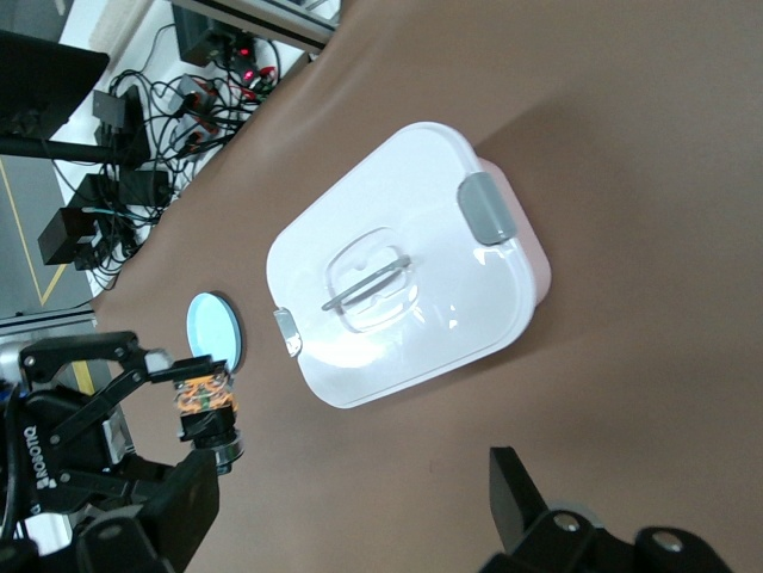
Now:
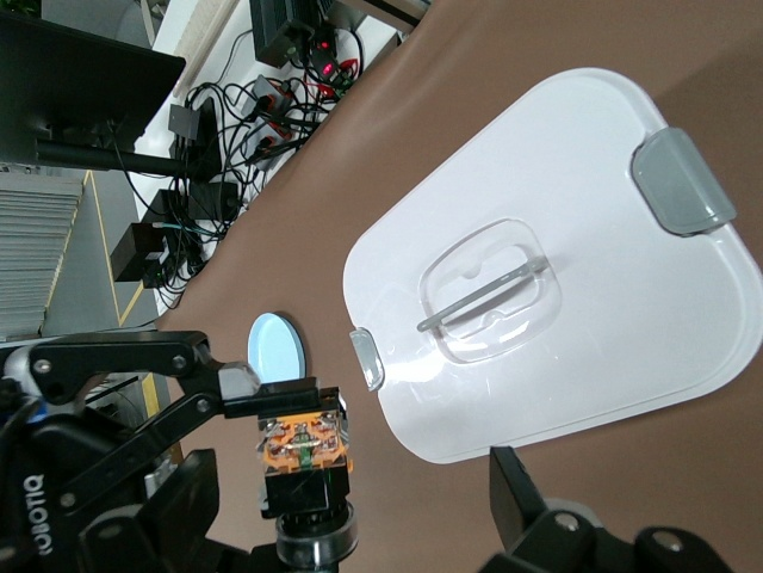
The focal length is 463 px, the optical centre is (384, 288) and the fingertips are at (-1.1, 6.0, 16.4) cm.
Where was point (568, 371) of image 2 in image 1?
[424, 336]
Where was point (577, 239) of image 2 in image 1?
[428, 244]
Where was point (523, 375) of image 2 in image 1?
[397, 340]
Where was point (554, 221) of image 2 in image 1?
[414, 231]
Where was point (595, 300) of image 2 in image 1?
[439, 287]
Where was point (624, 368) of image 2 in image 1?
[456, 333]
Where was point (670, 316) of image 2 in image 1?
[481, 298]
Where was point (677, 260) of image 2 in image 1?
[484, 261]
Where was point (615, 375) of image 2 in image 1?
[451, 338]
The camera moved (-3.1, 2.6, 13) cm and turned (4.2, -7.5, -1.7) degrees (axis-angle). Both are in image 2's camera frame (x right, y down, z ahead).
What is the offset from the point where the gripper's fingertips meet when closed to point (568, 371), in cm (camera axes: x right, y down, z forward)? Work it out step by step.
In image 1: (424, 336)
Lens distortion: small
Corrected for the turn = (424, 336) rotated by (-4.2, 7.5, 1.7) degrees = (485, 374)
Parallax in x = 485 - 568 = -83 px
Pixels from centre = 485 - 384 = 101 px
Depth = (focal length × move right - pixels from centre × move ahead) / parallax = (463 × (-3.1) - 101 × 13) / (-83) = (-1435.3 - 1313) / (-83) = -2748.3 / (-83) = 33.1 cm
Right of the camera = (x - centre x) × depth / focal length = (568 - 384) × 33.1 / 463 = 13.2 cm
Down from the camera = (y - centre y) × depth / focal length = (371 - 288) × 33.1 / 463 = 5.9 cm
Offset = (right, down, depth) - fingertips = (13.2, 5.9, 33.1) - (-1.1, 6.0, 16.4) = (14.3, -0.1, 16.7) cm
Would closing now pinch that exact spot? no
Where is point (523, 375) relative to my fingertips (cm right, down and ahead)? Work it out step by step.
In image 1: (397, 340)
Lens distortion: small
Corrected for the turn = (397, 340) rotated by (-4.2, 7.5, 1.7) degrees = (457, 377)
Parallax in x = 457 - 523 = -66 px
Pixels from centre = 457 - 384 = 73 px
Depth = (focal length × move right - pixels from centre × move ahead) / parallax = (463 × (-3.1) - 73 × 13) / (-66) = (-1435.3 - 949) / (-66) = -2384.3 / (-66) = 36.1 cm
Right of the camera = (x - centre x) × depth / focal length = (523 - 384) × 36.1 / 463 = 10.8 cm
Down from the camera = (y - centre y) × depth / focal length = (375 - 288) × 36.1 / 463 = 6.8 cm
Offset = (right, down, depth) - fingertips = (10.8, 6.8, 36.1) - (-1.1, 6.0, 16.4) = (11.9, 0.8, 19.7) cm
Would closing now pinch that exact spot? no
